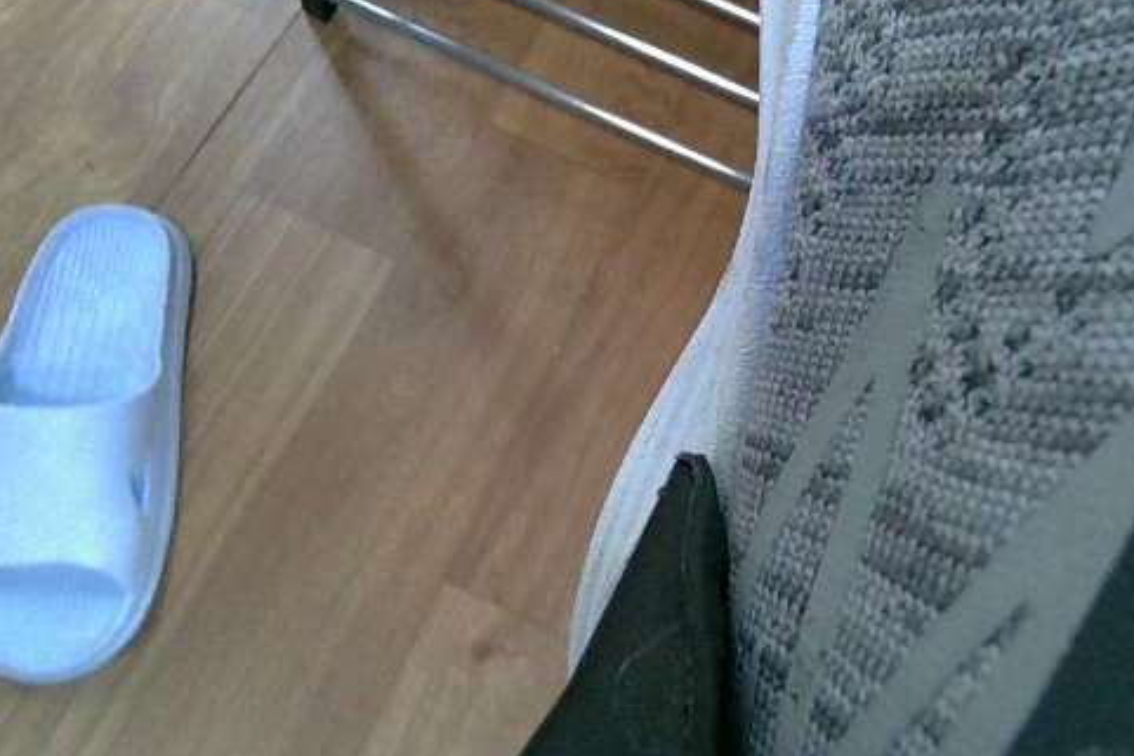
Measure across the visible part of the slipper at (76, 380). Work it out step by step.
Real size ≈ 25.3 cm
Edges: (42, 682), (96, 205)
Size in pixels = √((96 − 42)² + (682 − 205)²) = 480 px
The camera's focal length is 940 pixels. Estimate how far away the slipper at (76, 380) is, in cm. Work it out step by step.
Distance = focal length × real size / size in pixels = 940 × 25.3 / 480 = 49.5 cm
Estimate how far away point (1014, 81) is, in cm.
7.3
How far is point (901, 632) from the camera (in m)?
0.064
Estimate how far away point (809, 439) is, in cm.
7.9
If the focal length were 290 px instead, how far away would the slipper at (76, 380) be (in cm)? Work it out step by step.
Distance = focal length × real size / size in pixels = 290 × 25.3 / 480 = 15.3 cm
